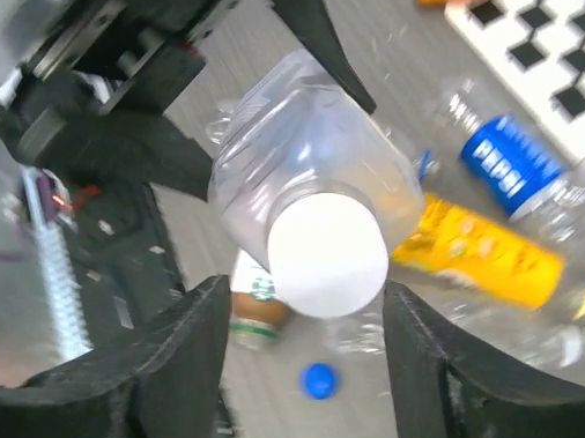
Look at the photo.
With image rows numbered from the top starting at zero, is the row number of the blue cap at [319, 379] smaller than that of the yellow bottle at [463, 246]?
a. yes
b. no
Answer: b
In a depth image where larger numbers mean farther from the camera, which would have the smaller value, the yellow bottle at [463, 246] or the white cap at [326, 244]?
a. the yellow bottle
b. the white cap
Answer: b
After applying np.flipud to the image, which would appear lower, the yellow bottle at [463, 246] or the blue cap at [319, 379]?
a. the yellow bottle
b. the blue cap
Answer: a
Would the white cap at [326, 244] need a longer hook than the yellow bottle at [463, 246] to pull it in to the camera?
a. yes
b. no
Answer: b
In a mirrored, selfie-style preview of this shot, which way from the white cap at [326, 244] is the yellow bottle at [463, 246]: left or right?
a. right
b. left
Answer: b
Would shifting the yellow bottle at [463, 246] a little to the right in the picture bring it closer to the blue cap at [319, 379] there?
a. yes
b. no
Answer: b
